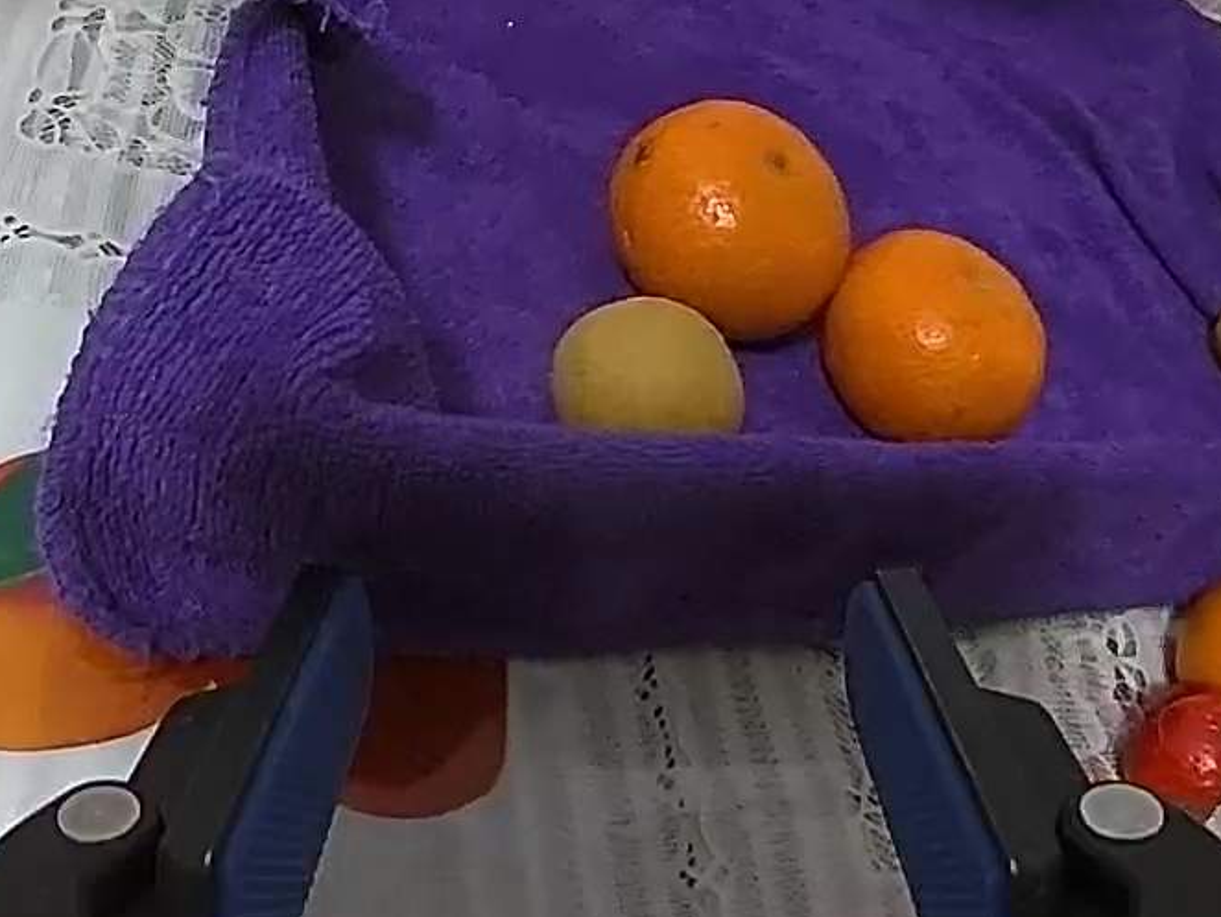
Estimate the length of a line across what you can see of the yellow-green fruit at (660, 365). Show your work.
Actual size ≈ 2.6 cm
Edges: (552, 363), (737, 367)
Apparent size = √((737 − 552)² + (367 − 363)²) = 185 px
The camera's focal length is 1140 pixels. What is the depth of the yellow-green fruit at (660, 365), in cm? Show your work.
Distance from the camera = focal length × actual size ÷ apparent size = 1140 × 2.6 ÷ 185 = 16.0 cm
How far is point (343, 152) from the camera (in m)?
0.19
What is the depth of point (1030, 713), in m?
0.09
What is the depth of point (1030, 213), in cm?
27.5
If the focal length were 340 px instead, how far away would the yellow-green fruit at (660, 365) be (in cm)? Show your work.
Distance from the camera = focal length × actual size ÷ apparent size = 340 × 2.6 ÷ 185 = 4.8 cm
